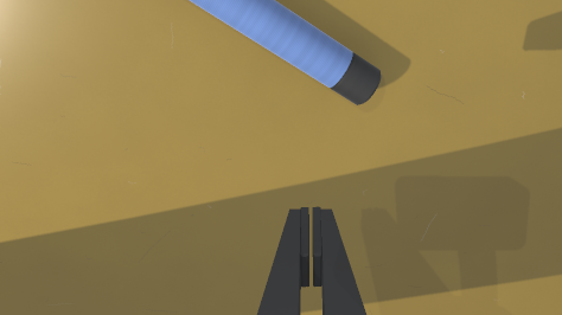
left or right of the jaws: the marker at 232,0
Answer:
Left.
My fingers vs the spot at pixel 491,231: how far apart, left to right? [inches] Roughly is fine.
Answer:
Roughly 3 in to the right for the spot at pixel 491,231.
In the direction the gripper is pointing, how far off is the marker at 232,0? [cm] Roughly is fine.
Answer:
Something like 6 cm.
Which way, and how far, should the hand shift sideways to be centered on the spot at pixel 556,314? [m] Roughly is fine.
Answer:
About 0.12 m to the right.
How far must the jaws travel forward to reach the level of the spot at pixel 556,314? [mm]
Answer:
The spot at pixel 556,314 is 72 mm ahead.
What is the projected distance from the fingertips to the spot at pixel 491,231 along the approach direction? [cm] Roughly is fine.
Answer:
7 cm forward.
